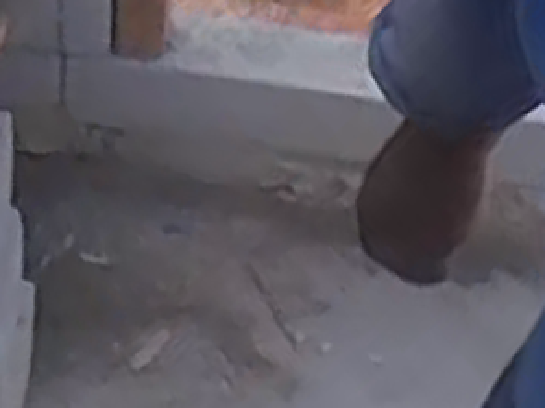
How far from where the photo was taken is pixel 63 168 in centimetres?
155.8

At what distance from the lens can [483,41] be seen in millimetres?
597

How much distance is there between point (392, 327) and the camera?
152.8cm

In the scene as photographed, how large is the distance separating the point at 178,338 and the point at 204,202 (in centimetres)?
17.9

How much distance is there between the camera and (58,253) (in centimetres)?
151.9

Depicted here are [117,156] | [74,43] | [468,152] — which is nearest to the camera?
[468,152]

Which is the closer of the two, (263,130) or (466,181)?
(466,181)

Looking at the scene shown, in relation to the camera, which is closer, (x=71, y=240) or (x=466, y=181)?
(x=466, y=181)

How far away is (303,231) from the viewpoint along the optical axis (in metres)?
1.561

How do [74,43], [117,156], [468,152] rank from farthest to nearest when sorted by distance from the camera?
1. [117,156]
2. [74,43]
3. [468,152]

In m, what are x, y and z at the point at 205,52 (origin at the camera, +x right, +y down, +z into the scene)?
(-0.070, -0.161, 1.503)

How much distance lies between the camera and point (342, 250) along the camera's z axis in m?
1.561

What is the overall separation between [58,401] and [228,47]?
0.417 metres

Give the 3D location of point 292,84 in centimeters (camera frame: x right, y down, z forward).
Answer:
(2.1, -12.8, 151.0)

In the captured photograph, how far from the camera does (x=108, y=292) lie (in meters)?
1.514

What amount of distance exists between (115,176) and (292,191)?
0.199m

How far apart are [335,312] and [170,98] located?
291mm

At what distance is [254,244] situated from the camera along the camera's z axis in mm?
1571

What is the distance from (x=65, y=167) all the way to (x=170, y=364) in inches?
10.29

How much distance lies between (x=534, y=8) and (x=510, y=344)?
4.005 ft

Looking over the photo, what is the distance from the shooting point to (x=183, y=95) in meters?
1.492

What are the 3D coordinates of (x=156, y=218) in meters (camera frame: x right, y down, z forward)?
(-0.129, 0.017, 1.573)
